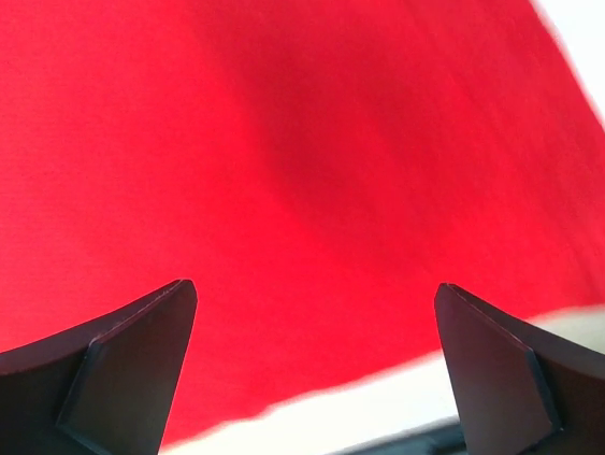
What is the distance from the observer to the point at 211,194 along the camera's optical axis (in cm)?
20.4

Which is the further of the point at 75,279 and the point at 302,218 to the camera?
the point at 75,279

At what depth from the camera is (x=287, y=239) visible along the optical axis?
0.205 m

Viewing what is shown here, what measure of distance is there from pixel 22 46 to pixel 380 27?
160 mm

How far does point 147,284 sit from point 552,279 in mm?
206

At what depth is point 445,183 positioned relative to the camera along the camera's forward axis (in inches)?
6.97

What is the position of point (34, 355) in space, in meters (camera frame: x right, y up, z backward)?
(-0.050, -0.024, -0.080)

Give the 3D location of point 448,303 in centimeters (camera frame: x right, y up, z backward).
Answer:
(4.8, -2.5, -13.4)

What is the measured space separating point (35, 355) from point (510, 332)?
3.92 inches

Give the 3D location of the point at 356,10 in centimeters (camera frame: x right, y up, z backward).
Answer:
(2.0, 8.1, -15.8)

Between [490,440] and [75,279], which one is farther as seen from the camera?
[75,279]

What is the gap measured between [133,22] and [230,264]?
0.116 m

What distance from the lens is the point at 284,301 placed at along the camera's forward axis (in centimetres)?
22.1

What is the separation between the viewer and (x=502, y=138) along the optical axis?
0.165 metres

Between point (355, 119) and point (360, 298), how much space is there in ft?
0.287

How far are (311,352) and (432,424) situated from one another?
0.082m

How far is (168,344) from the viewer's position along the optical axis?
0.412 ft

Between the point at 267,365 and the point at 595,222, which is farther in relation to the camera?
the point at 267,365

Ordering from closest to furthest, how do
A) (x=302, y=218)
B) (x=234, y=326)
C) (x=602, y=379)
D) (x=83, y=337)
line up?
(x=602, y=379) → (x=83, y=337) → (x=302, y=218) → (x=234, y=326)

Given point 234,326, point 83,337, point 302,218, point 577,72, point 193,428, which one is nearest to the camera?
point 83,337

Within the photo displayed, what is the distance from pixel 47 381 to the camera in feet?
0.235

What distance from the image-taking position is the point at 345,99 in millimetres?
173

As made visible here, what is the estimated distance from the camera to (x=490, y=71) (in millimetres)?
156
